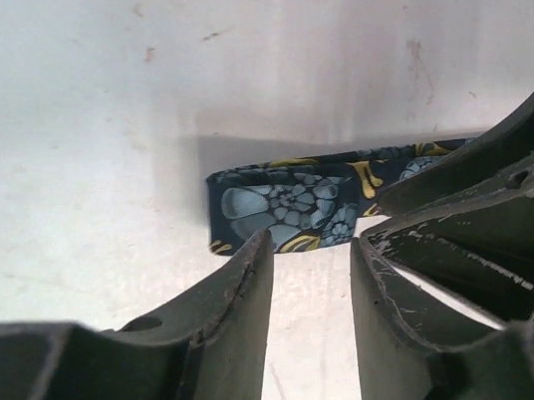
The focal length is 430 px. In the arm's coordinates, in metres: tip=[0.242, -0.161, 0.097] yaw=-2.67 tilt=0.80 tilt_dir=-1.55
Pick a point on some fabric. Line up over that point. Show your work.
Fabric: pixel (304, 197)
Going straight down, the gripper lands at: (256, 212)
Offset right in the picture ≈ 0.026 m
Offset up in the picture ≈ 0.005 m
Picture right, in the arm's axes = (cos(yaw), sin(yaw)) = (cos(-2.67), sin(-2.67)) = (-0.891, -0.454)
Picture up, in the arm's axes = (-sin(yaw), cos(yaw)) = (0.454, -0.891)
Move = offset right · picture right + offset up · picture up = 0.026 · (-0.891, -0.454) + 0.005 · (0.454, -0.891) = (-0.021, -0.016) m
New position = tip + move = (0.242, -0.161) + (-0.021, -0.016) = (0.221, -0.177) m
Distance to move = √((-0.021)² + (-0.016)²) = 0.026 m
Already lined up (within 0.02 m)? 0.026 ≥ 0.02, so no
